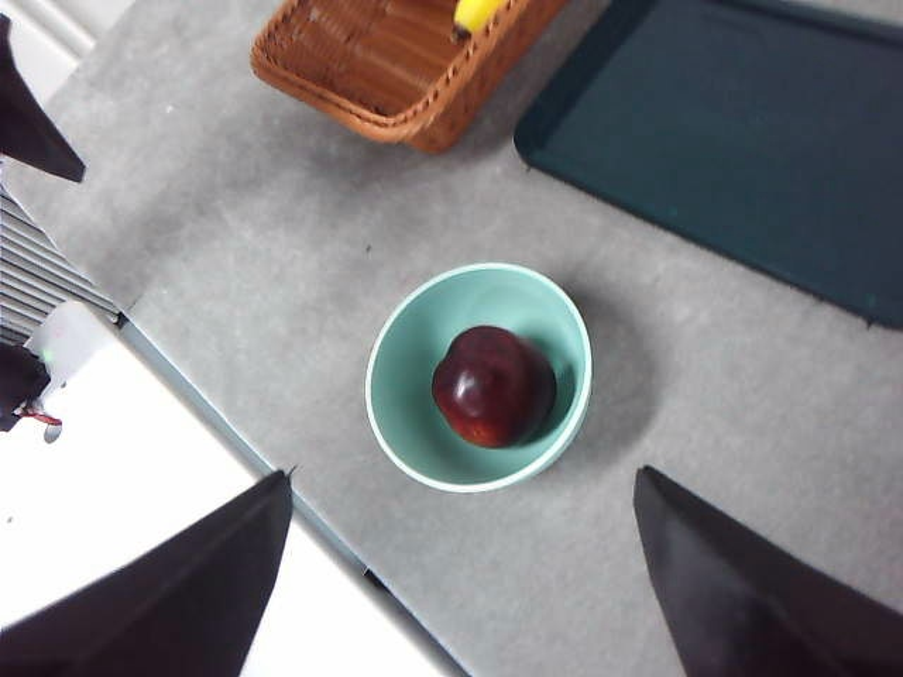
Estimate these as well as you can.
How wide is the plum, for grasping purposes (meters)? 0.061 m
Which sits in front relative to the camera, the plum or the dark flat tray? the plum
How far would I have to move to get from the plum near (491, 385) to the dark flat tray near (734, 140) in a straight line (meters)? 0.206 m
